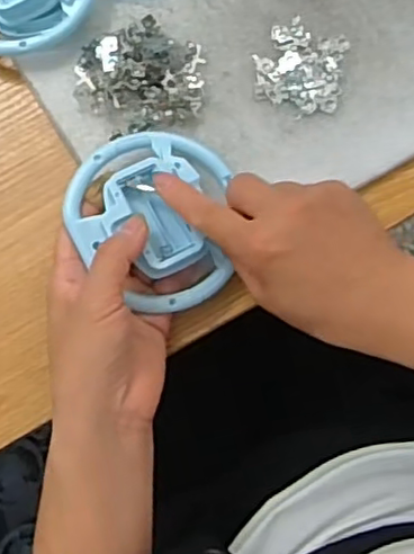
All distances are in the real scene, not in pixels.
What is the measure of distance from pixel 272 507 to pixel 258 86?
25.2cm

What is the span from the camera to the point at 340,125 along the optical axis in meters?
0.423

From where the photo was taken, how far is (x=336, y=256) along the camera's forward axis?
1.128ft

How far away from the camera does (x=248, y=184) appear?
374 millimetres

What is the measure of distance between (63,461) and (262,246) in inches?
5.53

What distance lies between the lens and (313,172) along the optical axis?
1.378 feet

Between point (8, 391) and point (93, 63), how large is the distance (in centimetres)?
20.4

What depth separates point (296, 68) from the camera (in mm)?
426

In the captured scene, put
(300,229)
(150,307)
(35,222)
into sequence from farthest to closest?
(35,222)
(150,307)
(300,229)

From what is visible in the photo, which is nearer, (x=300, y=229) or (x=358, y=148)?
(x=300, y=229)

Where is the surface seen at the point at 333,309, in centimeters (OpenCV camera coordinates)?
(6.2, 1.5, 34.8)

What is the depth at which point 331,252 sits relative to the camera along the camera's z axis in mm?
344

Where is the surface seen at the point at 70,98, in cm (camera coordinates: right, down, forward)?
(-8.6, -11.2, 43.1)

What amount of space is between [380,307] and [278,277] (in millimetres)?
51

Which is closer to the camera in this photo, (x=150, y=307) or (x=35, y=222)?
(x=150, y=307)

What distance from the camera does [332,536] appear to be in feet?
1.351

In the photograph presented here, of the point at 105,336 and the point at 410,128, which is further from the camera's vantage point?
the point at 410,128

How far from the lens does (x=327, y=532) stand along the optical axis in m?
0.413

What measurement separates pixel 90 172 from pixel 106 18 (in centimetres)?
11.6

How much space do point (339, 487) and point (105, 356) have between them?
0.549ft

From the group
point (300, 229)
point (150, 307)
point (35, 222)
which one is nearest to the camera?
point (300, 229)

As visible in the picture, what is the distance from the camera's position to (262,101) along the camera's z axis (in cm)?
42.6

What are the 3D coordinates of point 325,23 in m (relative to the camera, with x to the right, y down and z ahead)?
(0.076, -0.161, 0.431)
